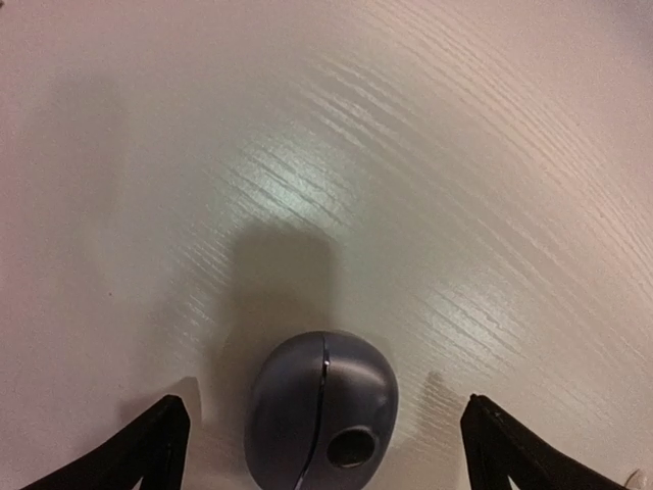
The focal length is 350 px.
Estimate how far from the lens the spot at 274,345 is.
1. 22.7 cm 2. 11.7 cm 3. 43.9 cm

2

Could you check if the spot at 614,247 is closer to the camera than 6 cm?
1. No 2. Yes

1

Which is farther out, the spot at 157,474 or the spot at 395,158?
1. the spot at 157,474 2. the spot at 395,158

2

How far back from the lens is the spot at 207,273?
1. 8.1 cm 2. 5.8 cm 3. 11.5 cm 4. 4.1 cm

3

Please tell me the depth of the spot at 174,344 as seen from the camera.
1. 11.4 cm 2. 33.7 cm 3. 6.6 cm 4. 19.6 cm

1

